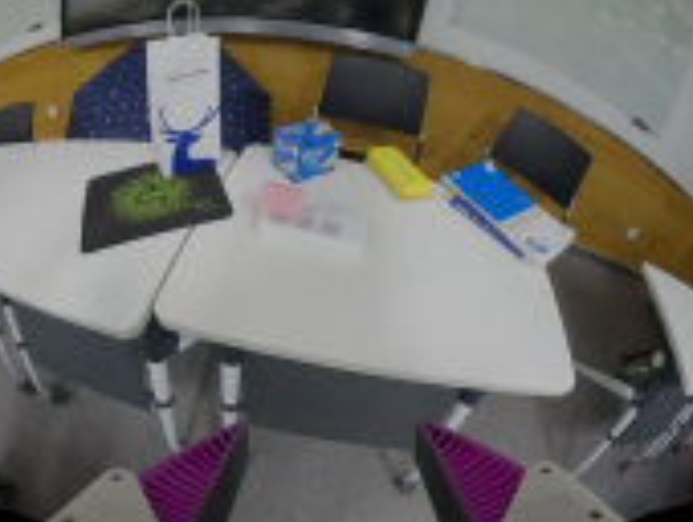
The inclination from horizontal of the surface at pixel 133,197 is 1°.
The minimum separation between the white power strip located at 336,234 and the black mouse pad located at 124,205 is 7.2 centimetres.
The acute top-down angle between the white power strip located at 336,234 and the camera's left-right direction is 0°.
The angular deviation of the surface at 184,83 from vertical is 5°.
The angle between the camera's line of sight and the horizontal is 46°.
